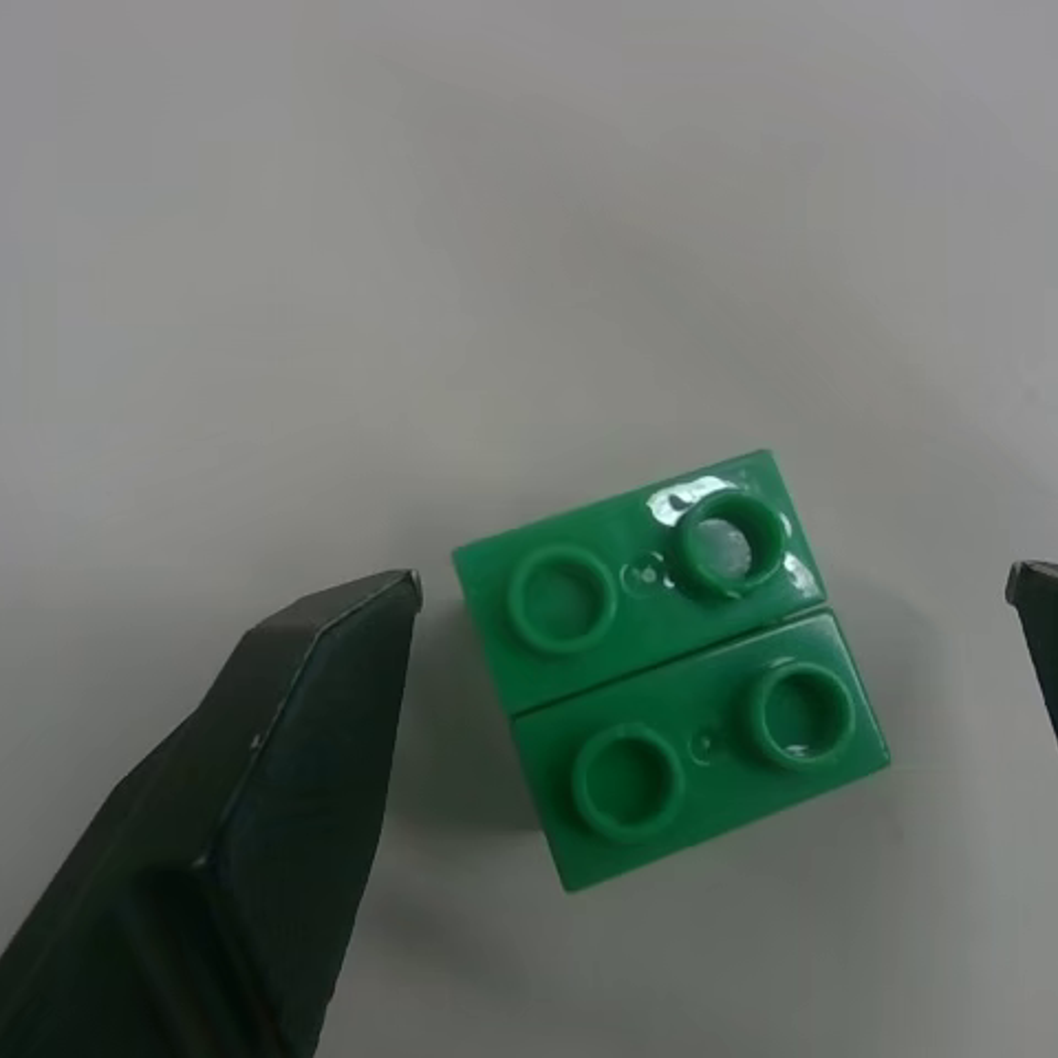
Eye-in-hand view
The physical length of the bumpy green brick comes to roughly 37 millimetres.
The span of the bumpy green brick from edge to edge is 19 millimetres.
The distance between the lens and the bumpy green brick is 95 millimetres.
